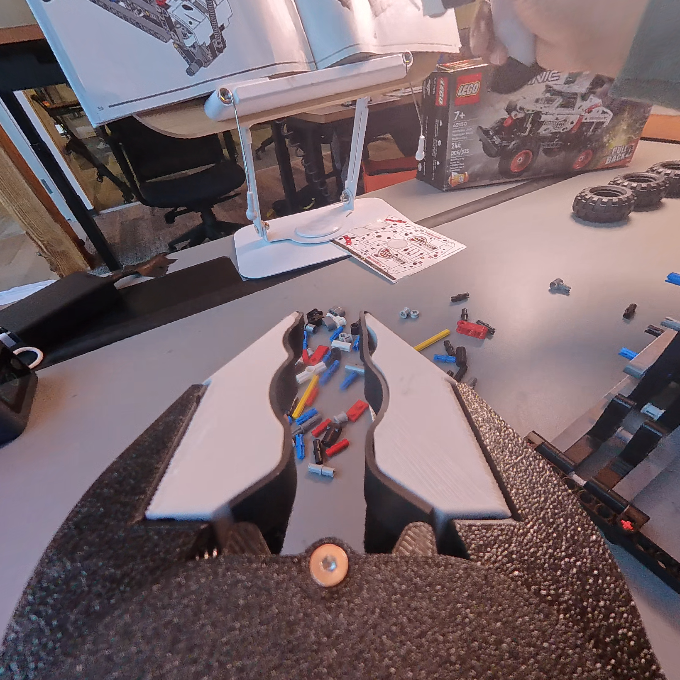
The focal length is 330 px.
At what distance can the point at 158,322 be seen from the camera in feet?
1.124

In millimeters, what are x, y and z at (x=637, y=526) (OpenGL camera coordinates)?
(128, -81, -142)

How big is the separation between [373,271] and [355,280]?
2.6cm

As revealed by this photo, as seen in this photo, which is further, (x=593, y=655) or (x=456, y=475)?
(x=456, y=475)

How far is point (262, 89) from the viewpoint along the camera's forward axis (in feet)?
0.944

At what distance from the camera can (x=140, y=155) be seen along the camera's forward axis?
1.815 m

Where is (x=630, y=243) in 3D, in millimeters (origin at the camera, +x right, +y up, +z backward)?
(291, 96, -340)

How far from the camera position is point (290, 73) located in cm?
30.3

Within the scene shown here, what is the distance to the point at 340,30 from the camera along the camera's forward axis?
12.16 inches

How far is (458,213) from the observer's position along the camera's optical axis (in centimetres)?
44.9

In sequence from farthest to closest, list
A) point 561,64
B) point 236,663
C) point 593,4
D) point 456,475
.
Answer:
1. point 561,64
2. point 593,4
3. point 456,475
4. point 236,663

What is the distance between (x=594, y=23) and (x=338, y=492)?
14.01 inches

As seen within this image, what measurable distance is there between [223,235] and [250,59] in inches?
72.17

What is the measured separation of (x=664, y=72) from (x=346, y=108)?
5.257 feet

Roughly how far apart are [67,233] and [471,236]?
2.436 m

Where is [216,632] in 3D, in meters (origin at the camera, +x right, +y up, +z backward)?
(-0.017, -0.039, -0.043)

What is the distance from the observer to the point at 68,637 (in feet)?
0.149

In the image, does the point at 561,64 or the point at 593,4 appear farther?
the point at 561,64

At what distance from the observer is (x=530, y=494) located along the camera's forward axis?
66 millimetres

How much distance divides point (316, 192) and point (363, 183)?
0.319 metres

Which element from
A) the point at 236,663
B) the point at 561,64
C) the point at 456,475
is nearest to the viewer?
the point at 236,663

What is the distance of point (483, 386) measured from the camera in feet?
0.753

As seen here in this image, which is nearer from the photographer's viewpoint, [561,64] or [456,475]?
[456,475]
